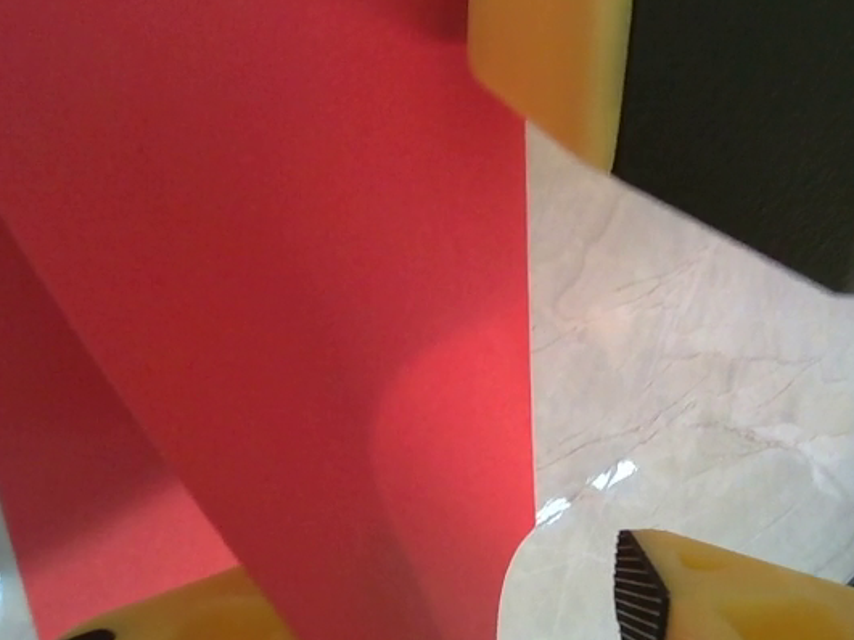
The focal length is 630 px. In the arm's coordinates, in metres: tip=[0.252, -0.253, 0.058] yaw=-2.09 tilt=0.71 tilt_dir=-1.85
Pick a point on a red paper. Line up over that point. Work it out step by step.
Red paper: at (106, 529)
Spot straight below the gripper: (364, 455)
Error right in the image ~ -0.044 m
Error up in the image ~ 0.002 m
Image right, in the arm's axes = (cos(yaw), sin(yaw)) = (cos(-2.09), sin(-2.09)) = (-0.496, -0.868)
Image up, in the arm's axes = (-sin(yaw), cos(yaw)) = (0.868, -0.496)
Move = error right * image right + error up * image up = -0.044 * (-0.496, -0.868) + 0.002 * (0.868, -0.496) = (0.024, 0.037) m
New position = tip + move = (0.252, -0.253) + (0.024, 0.037) = (0.276, -0.216) m
Length of the move = sqrt(0.024**2 + 0.037**2) = 0.044 m
Already lined up (within 0.02 m)? 0.044 >= 0.02, so no
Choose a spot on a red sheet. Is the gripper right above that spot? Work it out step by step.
Red sheet: at (256, 182)
Spot straight below the gripper: (364, 455)
Error right in the image ~ -0.016 m
Error up in the image ~ 0.053 m
Image right, in the arm's axes = (cos(yaw), sin(yaw)) = (cos(-2.09), sin(-2.09)) = (-0.496, -0.868)
Image up, in the arm's axes = (-sin(yaw), cos(yaw)) = (0.868, -0.496)
Move = error right * image right + error up * image up = -0.016 * (-0.496, -0.868) + 0.053 * (0.868, -0.496) = (0.054, -0.012) m
New position = tip + move = (0.252, -0.253) + (0.054, -0.012) = (0.306, -0.265) m
Length of the move = sqrt(0.054**2 + (-0.012)**2) = 0.055 m
Lined up (within 0.02 m)? 0.055 >= 0.02, so no
